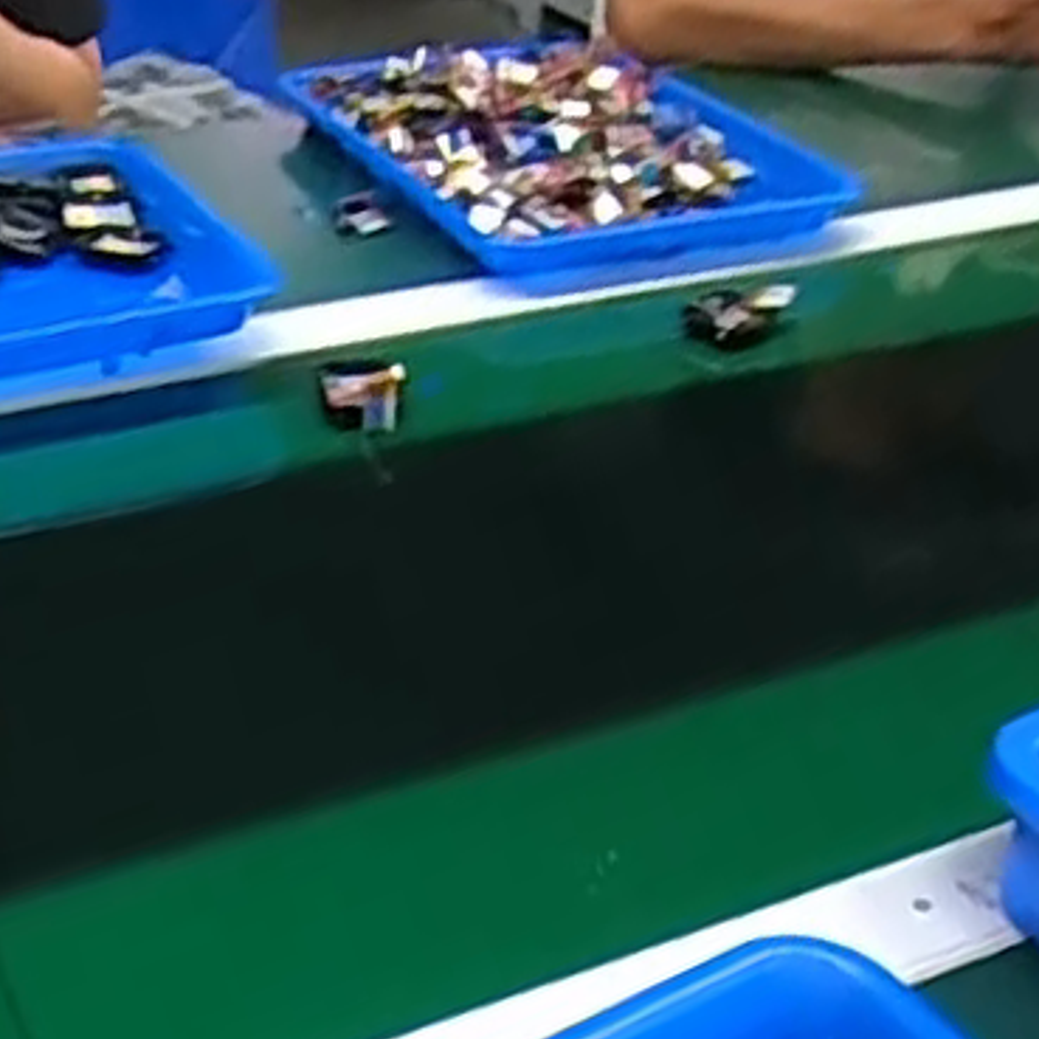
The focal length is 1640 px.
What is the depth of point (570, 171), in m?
1.002
